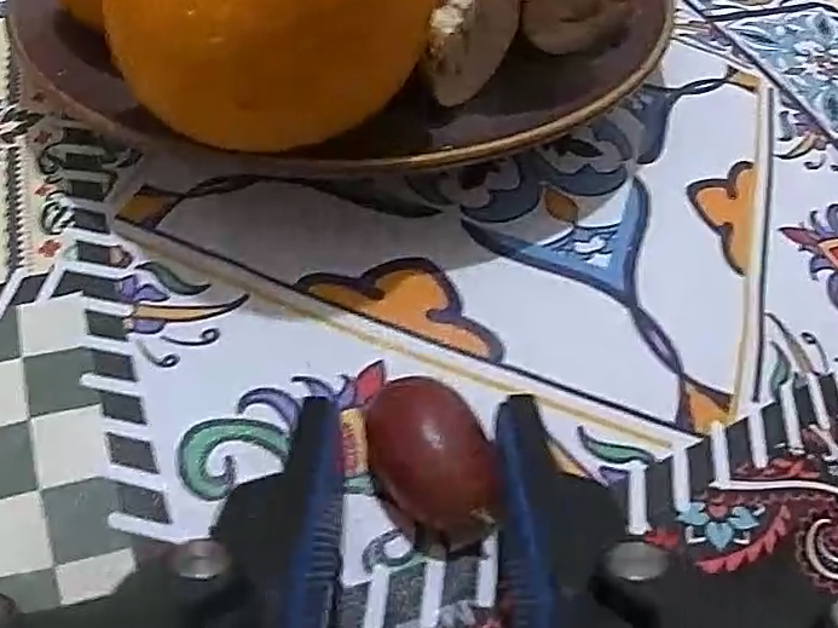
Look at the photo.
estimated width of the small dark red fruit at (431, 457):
2.0 centimetres.
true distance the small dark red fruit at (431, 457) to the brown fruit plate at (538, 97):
9.7 centimetres.
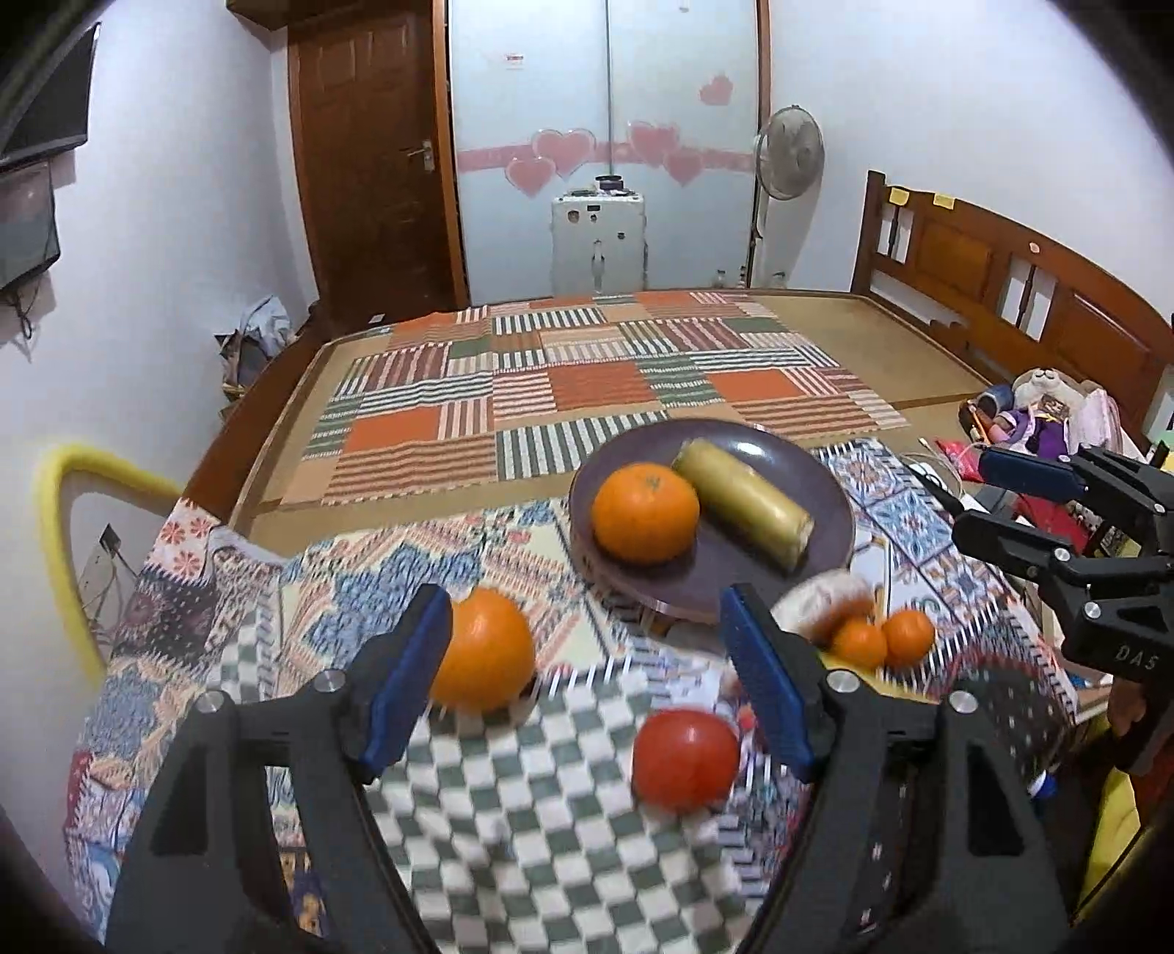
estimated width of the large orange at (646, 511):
6.2 centimetres.
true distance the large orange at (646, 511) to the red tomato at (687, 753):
13.5 centimetres.
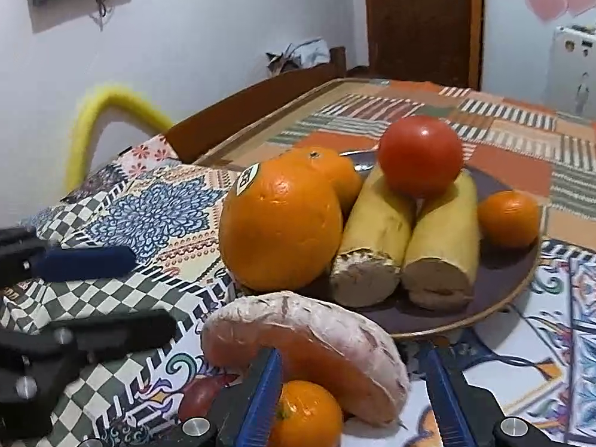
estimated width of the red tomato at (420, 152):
4.8 centimetres.
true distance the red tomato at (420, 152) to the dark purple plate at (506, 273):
8.0 centimetres.
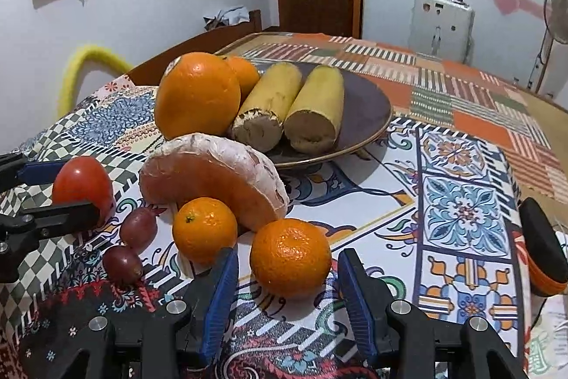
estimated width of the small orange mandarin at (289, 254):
3.5 centimetres.
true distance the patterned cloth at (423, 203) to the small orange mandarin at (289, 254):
10.8 centimetres.
